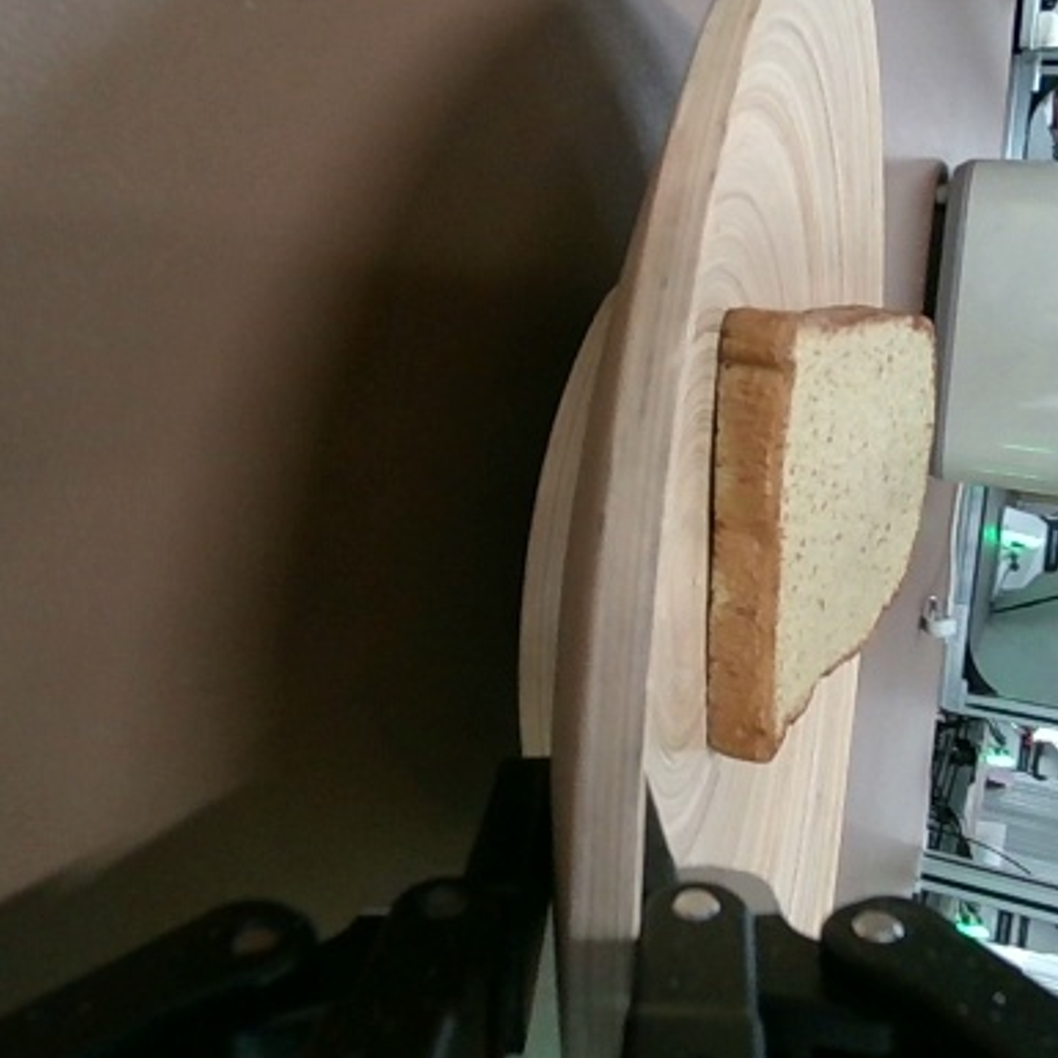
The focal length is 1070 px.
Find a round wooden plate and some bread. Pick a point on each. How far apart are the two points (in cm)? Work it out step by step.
Round wooden plate: at (762, 215), depth ≈ 22.1 cm
Bread: at (823, 388), depth ≈ 21.7 cm
Gap in the image plane ≈ 3.8 cm
Depth gap = 22.1 − 21.7 = 0.4 cm
Straight-line distance = √(gap in the image plane² + depth gap²) = √(3.8² + 0.4²) = 3.8 cm
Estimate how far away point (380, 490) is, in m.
0.179
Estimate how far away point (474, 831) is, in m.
0.221
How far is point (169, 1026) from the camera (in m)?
0.097
